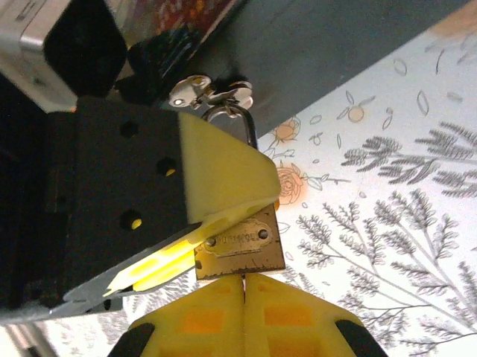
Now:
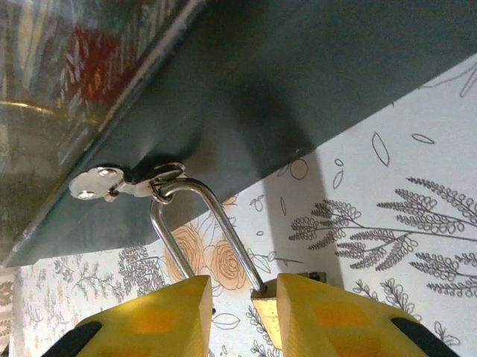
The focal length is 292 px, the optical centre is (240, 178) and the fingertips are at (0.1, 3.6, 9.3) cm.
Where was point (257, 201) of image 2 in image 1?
[316, 137]
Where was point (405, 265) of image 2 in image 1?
[429, 179]
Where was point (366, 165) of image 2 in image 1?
[410, 113]
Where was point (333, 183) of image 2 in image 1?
[383, 125]
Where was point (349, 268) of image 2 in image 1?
[387, 184]
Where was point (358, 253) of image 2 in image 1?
[395, 173]
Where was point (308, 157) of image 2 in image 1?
[364, 105]
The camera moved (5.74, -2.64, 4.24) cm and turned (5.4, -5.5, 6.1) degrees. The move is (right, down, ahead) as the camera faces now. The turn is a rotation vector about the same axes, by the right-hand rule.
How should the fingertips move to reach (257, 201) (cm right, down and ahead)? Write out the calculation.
Same point in image 1: (316, 137)
Lens distortion: small
Corrected for the turn = (316, 137) rotated by (-5.4, 5.5, -6.1) degrees = (342, 154)
Shift in x = 342 − 257 = 85 px
Pixels from centre = 342 − 240 = 102 px
Depth = (focal length × move right − pixels from centre × move ahead) / shift = (292 × 5.74 − 102 × 4.24) / 85 = (1676.08 − 432.48) / 85 = 1243.6 / 85 = 14.6 cm
Right of the camera = (x − centre x) × depth / focal length = (257 − 240) × 14.6 / 292 = 0.8 cm
Down from the camera = (y − centre y) × depth / focal length = (201 − 178) × 14.6 / 292 = 1.2 cm
Offset = (right, down, depth) − fingertips = (0.8, 1.2, 14.6) − (0.1, 3.6, 9.3) = (0.7, -2.4, 5.3) cm
Between the fingers? no
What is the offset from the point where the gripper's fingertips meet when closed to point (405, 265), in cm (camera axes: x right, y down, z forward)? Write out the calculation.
Same point in image 1: (429, 179)
Lens distortion: small
Corrected for the turn = (429, 179) rotated by (-5.4, 5.5, -6.1) degrees = (472, 184)
Shift in y = 184 − 265 = -81 px
Pixels from centre = 184 − 178 = 6 px
Depth = (focal length × move down − pixels from centre × move ahead) / shift = (292 × (-2.64) − 6 × 4.24) / (-81) = (-770.88 − 25.44) / (-81) = -796.32 / (-81) = 9.8 cm
Right of the camera = (x − centre x) × depth / focal length = (405 − 240) × 9.8 / 292 = 5.5 cm
Down from the camera = (y − centre y) × depth / focal length = (265 − 178) × 9.8 / 292 = 2.9 cm
Offset = (right, down, depth) − fingertips = (5.5, 2.9, 9.8) − (0.1, 3.6, 9.3) = (5.4, -0.7, 0.5) cm
Between the fingers? no
